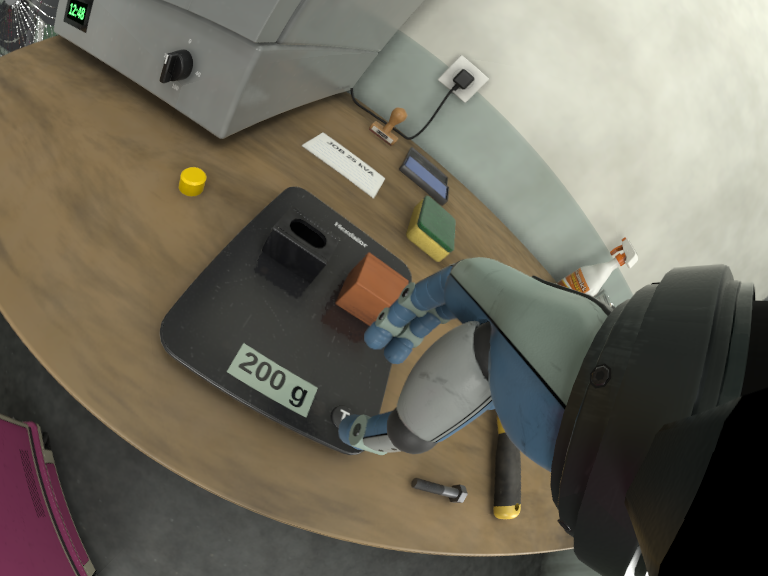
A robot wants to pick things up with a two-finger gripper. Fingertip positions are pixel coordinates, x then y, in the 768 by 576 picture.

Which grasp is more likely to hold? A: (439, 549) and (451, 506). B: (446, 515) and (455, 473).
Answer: B

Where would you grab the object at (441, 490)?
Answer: [[432, 505], [438, 473]]

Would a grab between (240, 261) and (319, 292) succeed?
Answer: No

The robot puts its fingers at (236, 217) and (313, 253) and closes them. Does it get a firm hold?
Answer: No

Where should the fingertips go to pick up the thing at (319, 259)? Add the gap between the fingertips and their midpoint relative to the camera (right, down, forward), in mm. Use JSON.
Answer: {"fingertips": [[258, 236], [330, 269]], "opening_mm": 67, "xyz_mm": [-74, -29, 240]}

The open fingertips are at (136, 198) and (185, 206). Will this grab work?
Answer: No

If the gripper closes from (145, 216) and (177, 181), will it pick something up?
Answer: No

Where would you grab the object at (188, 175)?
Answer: [[168, 181], [214, 189]]

